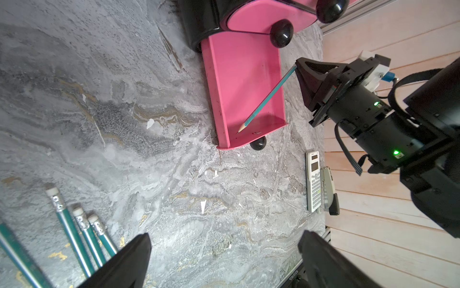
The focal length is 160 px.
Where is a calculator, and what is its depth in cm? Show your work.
Pixel: (313, 181)
Opposite edges: (312, 151), (314, 211)
Span in pixels = sqrt((314 - 312)**2 + (211 - 151)**2) = 60 px
Physical span ~ 17.2 cm
Depth = focal length * physical span / span in pixels = 160 * 17.2 / 60 = 45.9 cm
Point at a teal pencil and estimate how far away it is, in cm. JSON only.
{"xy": [266, 99], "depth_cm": 25.5}
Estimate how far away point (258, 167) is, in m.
0.33
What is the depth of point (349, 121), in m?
0.22
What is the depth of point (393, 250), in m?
0.51
